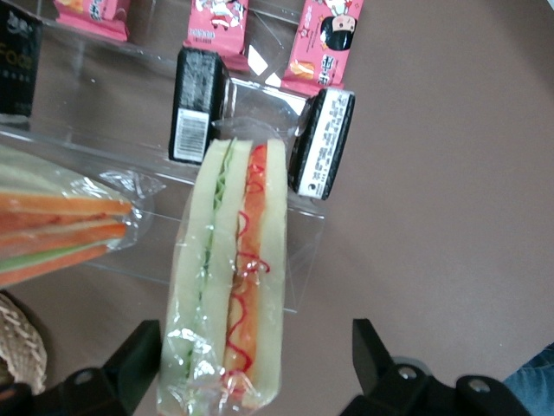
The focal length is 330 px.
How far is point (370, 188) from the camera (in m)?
0.379
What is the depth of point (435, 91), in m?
0.364
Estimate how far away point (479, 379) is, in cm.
9.0
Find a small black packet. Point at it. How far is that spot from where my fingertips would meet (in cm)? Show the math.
Where the fingertips would meet: at (259, 323), depth: about 15.5 cm
Small black packet: at (325, 119), depth: about 22.0 cm
Forward = object depth - fingertip depth = 22.0 - 15.5 = 6.5 cm
Right of the fingertips: about 4.0 cm
Down from the fingertips: about -11.2 cm
Distance = sqrt(forward^2 + right^2 + down^2) = sqrt(6.5^2 + 4.0^2 + (-11.2)^2) = 13.6 cm
